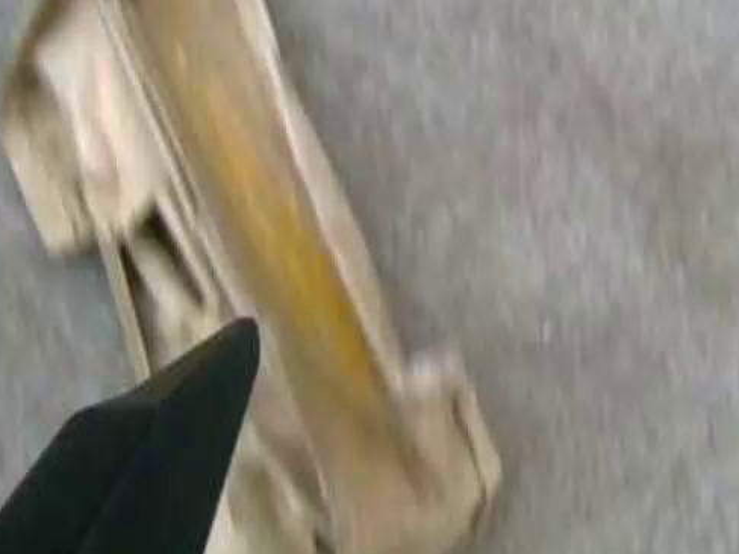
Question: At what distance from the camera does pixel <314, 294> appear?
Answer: About 7.1 inches.

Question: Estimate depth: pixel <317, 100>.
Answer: About 9.9 inches.

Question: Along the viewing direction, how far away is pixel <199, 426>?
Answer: About 4.3 inches.

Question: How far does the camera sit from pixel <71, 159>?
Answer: About 8.6 inches.

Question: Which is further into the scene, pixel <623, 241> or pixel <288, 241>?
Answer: Pixel <623, 241>.

